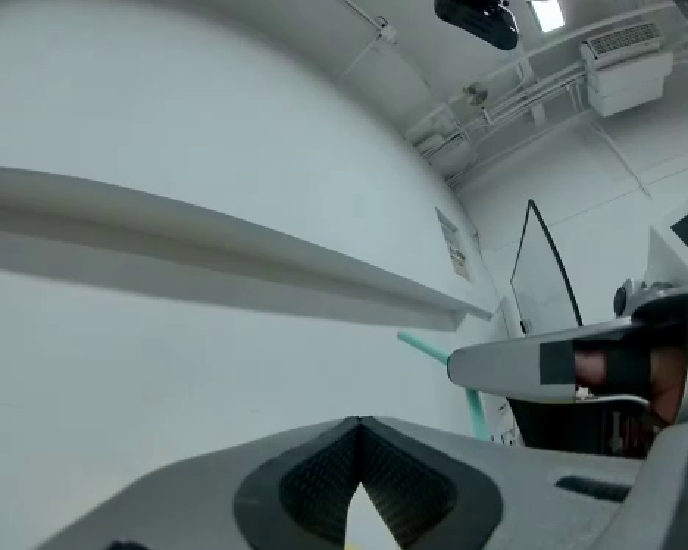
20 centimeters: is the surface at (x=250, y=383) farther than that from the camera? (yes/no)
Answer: yes
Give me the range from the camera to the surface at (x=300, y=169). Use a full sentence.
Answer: From the viewpoint of this photo, the surface at (x=300, y=169) is 73 centimeters away.
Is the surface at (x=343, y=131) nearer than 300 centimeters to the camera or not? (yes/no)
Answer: yes
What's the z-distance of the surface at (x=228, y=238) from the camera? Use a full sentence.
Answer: In camera coordinates, the surface at (x=228, y=238) has a depth of 57 centimeters.
